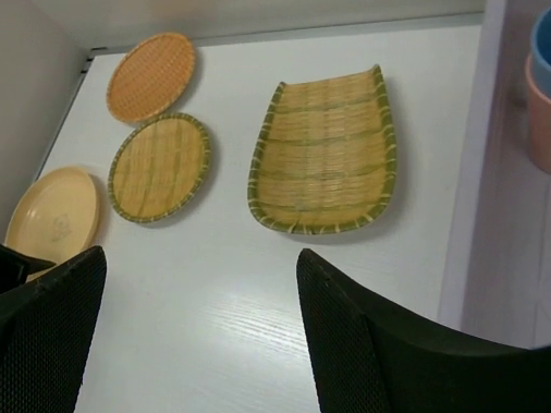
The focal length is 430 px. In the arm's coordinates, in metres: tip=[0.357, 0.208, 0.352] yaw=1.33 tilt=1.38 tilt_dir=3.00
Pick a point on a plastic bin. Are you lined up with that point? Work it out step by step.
Plastic bin: pixel (498, 287)
Spot straight below the gripper: (379, 363)
Error right in the image ≈ 0.114 m
Error up in the image ≈ 0.056 m
Image right, in the arm's axes = (cos(yaw), sin(yaw)) = (cos(1.33), sin(1.33)) = (0.238, 0.971)
Image up, in the arm's axes = (-sin(yaw), cos(yaw)) = (-0.971, 0.238)
Move = error right × image right + error up × image up = 0.114 × (0.238, 0.971) + 0.056 × (-0.971, 0.238) = (-0.027, 0.124) m
New position = tip + move = (0.357, 0.208) + (-0.027, 0.124) = (0.330, 0.332) m
Distance to move = √((-0.027)² + 0.124²) = 0.127 m
Lined up (within 0.02 m)? 0.127 ≥ 0.02, so no
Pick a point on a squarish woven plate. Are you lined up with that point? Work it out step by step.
Squarish woven plate: pixel (321, 178)
Spot straight below the gripper: (379, 363)
Error right in the image ≈ -0.029 m
Error up in the image ≈ 0.206 m
Image right, in the arm's axes = (cos(yaw), sin(yaw)) = (cos(1.33), sin(1.33)) = (0.238, 0.971)
Image up, in the arm's axes = (-sin(yaw), cos(yaw)) = (-0.971, 0.238)
Move = error right × image right + error up × image up = -0.029 × (0.238, 0.971) + 0.206 × (-0.971, 0.238) = (-0.207, 0.021) m
New position = tip + move = (0.357, 0.208) + (-0.207, 0.021) = (0.150, 0.229) m
Distance to move = √((-0.207)² + 0.021²) = 0.208 m
Lined up (within 0.02 m)? 0.208 ≥ 0.02, so no
